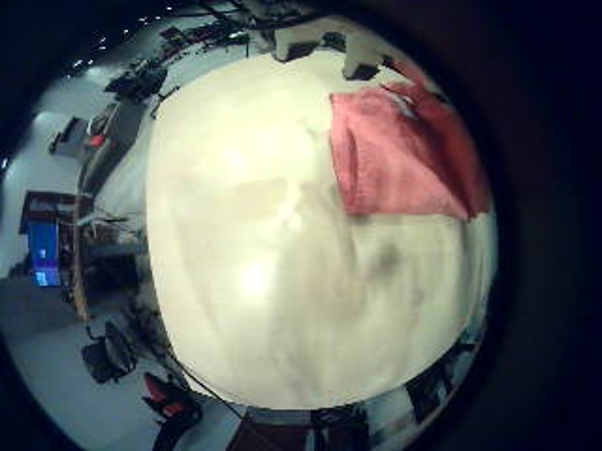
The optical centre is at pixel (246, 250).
Depth-wise, which is further back, the surface at (136, 348) or the surface at (249, 139)? Reply in plain English. Answer: The surface at (136, 348) is further.
Depth-wise, which is further back, the surface at (290, 143) or the surface at (179, 279)? Reply in plain English. Answer: The surface at (179, 279) is further.
Depth-wise, which is further back, the surface at (292, 346) or the surface at (350, 279)? Reply in plain English. Answer: The surface at (292, 346) is further.
I need the actual distance from the surface at (179, 279) to the surface at (249, 139), not the on-screen one. Reply in plain English. Answer: Roughly 22.4 centimeters in a straight line.
What's the straight distance from the surface at (292, 346) over to the surface at (290, 143)? Reply in plain English. Answer: Straight line: 25.0 centimeters.
If I drew a straight line from the surface at (350, 279) to the surface at (136, 348), how long would it be? Reply in plain English. Answer: roughly 216.1 centimeters
So how far away from us is the surface at (313, 361) in this picture? Reply in plain English. Answer: Roughly 13.9 centimeters.
